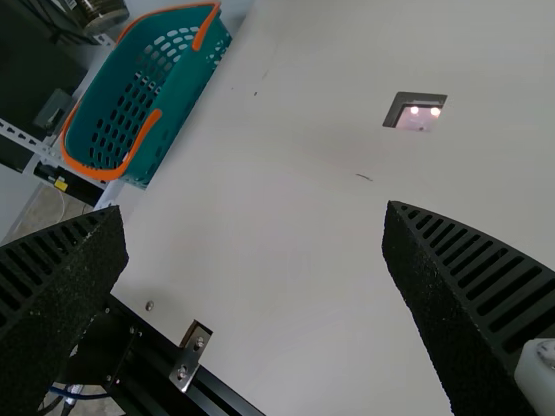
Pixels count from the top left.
the spot at (36, 211) z-depth - 2.423 meters
real distance the spot at (246, 120) to the spot at (11, 38) - 0.890 meters
spatial distance the spot at (413, 117) to the spot at (36, 211) - 2.569 meters
the spot at (532, 289) vs the spot at (413, 117) nearer - the spot at (532, 289)
the spot at (528, 100) camera distance - 0.399 meters
